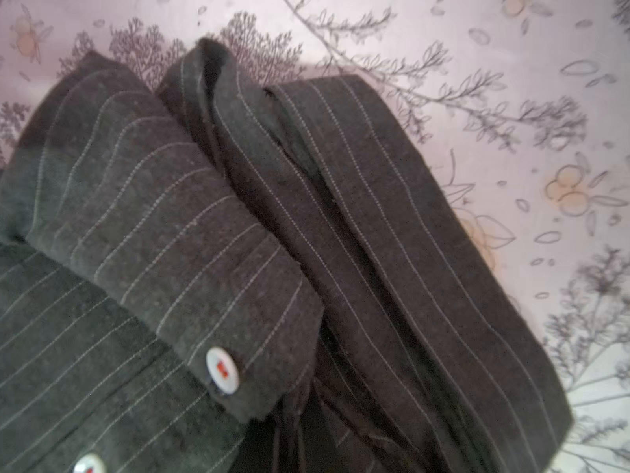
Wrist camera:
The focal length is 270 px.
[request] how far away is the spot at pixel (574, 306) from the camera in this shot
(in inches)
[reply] 4.5
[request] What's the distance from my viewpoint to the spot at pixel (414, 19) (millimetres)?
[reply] 106
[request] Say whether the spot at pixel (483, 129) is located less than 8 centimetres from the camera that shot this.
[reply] No.
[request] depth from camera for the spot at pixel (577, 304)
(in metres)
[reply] 0.115
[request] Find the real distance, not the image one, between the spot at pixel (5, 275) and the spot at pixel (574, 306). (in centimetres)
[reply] 22.2
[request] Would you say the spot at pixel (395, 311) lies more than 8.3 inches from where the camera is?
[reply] No.
